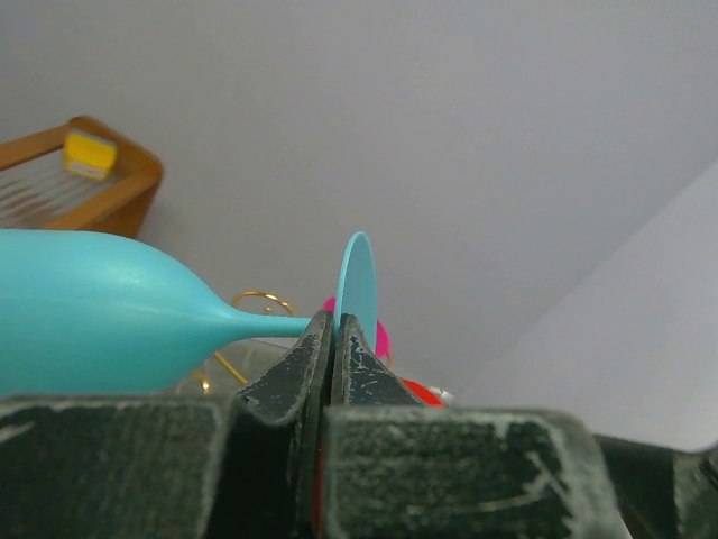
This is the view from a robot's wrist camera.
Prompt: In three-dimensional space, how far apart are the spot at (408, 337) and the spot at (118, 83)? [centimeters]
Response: Roughly 65.8 cm

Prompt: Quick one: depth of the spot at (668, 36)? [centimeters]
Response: Roughly 59.5 cm

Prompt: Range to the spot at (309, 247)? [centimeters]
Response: Roughly 71.5 cm

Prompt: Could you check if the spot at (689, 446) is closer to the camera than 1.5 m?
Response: Yes

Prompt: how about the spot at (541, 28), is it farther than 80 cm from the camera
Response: No

